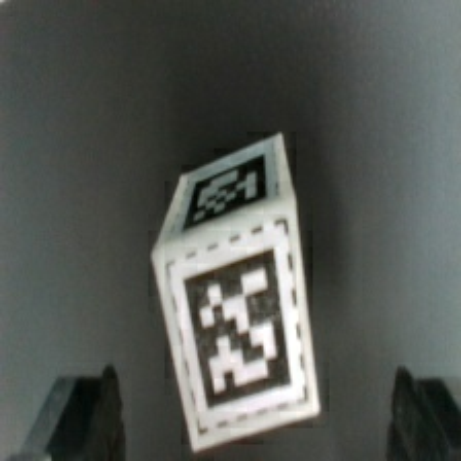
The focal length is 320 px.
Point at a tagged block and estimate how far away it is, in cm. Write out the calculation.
Pixel: (227, 258)
Edges: (162, 308), (303, 279)
Span in pixels = sqrt((303 - 162)^2 + (308 - 279)^2) = 144 px
True span: about 3.1 cm
Distance = focal length * true span / span in pixels = 320 * 3.1 / 144 = 6.9 cm
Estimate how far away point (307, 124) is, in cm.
9.2
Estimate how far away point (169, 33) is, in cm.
8.9
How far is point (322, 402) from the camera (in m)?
0.112
